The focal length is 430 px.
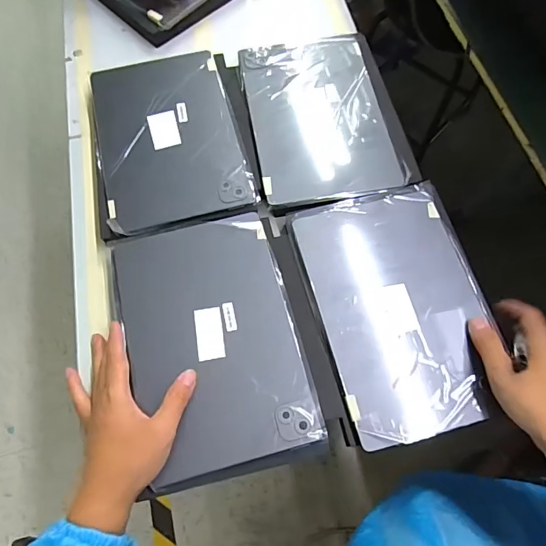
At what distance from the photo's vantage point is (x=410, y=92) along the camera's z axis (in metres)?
1.326

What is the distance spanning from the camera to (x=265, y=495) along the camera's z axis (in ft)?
3.080

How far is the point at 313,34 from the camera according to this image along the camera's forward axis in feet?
1.998

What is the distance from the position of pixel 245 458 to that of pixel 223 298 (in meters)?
0.158

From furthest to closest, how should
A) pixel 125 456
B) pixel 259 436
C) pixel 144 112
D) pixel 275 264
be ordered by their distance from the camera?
pixel 144 112 > pixel 275 264 > pixel 259 436 > pixel 125 456

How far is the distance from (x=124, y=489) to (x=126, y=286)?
0.197 m

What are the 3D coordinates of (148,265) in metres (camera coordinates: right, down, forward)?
(-0.135, -0.008, 0.470)

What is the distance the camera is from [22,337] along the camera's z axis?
3.494 ft

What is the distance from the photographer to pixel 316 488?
3.129 feet

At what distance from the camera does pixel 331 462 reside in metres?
0.967

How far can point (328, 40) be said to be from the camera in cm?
59.9

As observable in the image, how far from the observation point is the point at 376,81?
57.8 centimetres

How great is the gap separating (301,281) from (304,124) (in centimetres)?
21.3

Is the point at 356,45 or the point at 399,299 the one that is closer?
the point at 399,299

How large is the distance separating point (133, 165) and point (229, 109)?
14.1 cm

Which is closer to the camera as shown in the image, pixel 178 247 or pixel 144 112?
pixel 178 247

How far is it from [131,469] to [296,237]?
0.920 ft

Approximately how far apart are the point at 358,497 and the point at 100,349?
743mm

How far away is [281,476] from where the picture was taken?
95.1cm

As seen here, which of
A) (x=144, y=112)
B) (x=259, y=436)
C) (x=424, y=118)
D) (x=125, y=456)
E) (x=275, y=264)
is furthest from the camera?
(x=424, y=118)

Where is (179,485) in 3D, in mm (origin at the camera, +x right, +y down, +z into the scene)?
(-85, 193, 393)

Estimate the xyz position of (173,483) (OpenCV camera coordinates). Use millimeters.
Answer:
(-91, 192, 393)

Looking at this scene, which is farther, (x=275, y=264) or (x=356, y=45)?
(x=356, y=45)
